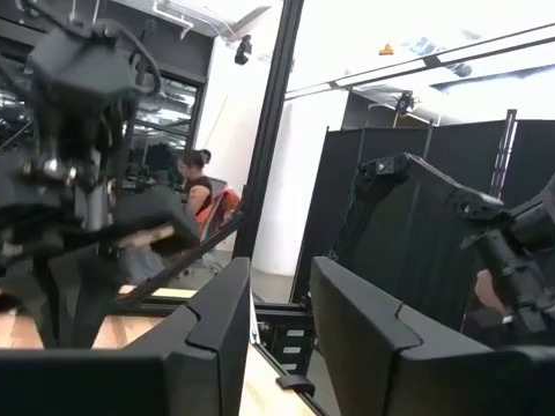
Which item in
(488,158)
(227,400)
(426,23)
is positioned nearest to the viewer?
(227,400)

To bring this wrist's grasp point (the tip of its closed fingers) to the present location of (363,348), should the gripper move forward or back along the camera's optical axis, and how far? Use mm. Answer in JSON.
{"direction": "back", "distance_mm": 38}

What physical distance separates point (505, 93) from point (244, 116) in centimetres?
224.2

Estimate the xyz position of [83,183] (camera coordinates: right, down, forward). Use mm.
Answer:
(-125, -16, 233)

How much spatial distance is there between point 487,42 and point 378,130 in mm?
862

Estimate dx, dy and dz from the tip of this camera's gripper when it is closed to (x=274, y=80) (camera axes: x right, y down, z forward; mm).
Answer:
(-9, -279, 653)

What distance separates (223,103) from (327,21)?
118.7cm

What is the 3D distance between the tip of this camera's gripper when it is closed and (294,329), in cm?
79.7

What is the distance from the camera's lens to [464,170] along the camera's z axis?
1.90 metres

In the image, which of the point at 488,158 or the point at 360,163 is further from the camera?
the point at 360,163

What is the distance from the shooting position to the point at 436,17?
2762 millimetres

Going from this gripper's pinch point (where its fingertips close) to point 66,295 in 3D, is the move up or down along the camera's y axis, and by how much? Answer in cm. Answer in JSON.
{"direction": "down", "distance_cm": 3.4}

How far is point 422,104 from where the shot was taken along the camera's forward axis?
12.149 ft

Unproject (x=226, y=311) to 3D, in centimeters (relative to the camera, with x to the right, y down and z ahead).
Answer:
(-1.0, 2.0, 7.1)

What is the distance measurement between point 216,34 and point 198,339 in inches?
157.23

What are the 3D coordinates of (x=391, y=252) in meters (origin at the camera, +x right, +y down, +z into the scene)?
(0.650, 0.257, 2.214)

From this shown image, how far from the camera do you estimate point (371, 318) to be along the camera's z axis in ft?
0.23

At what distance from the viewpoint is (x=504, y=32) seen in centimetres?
237.1

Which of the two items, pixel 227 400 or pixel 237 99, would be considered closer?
pixel 227 400

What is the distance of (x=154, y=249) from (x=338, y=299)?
0.21 metres

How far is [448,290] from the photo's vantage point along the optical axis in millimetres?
1879

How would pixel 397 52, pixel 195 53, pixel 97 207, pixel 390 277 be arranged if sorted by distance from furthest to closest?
pixel 195 53 > pixel 397 52 > pixel 390 277 > pixel 97 207

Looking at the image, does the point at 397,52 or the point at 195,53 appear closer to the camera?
the point at 397,52

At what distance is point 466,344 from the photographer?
6.3cm

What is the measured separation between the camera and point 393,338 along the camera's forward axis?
6.3cm

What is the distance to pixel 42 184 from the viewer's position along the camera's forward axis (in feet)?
0.71

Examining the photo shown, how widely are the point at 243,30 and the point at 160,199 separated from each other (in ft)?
12.46
